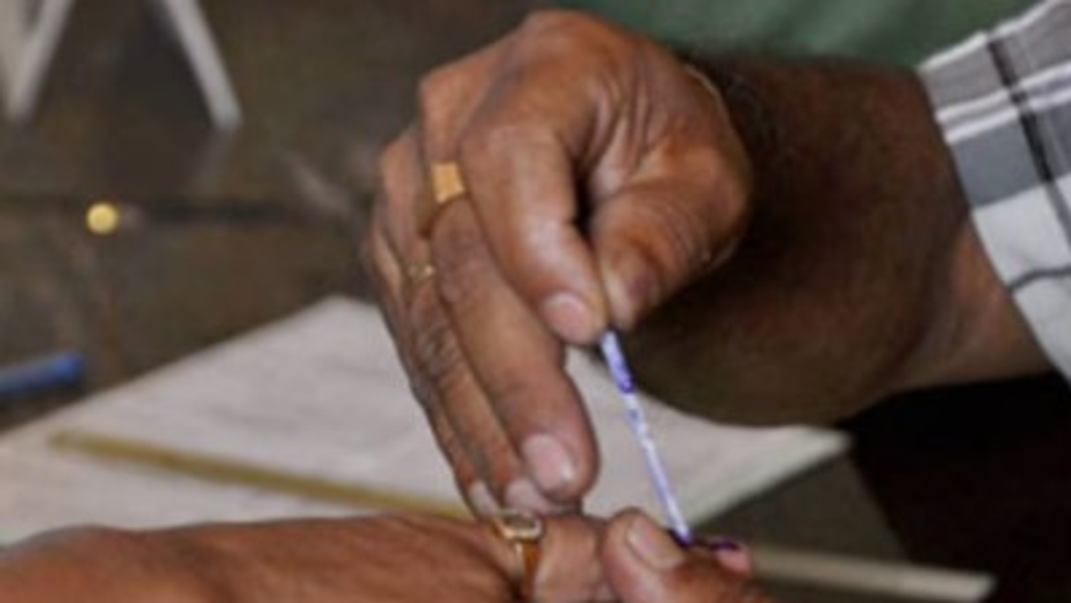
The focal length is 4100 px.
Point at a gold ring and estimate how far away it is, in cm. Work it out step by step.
Pixel: (523, 545)
Opposite edges: (515, 510), (528, 601)
Apparent size = √((528 − 515)² + (601 − 510)²) = 92 px
Actual size ≈ 1.8 cm
Depth = focal length × actual size ÷ apparent size = 4100 × 1.8 ÷ 92 = 80.2 cm
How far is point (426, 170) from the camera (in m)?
0.879
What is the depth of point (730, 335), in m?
0.986
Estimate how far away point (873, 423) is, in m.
1.087
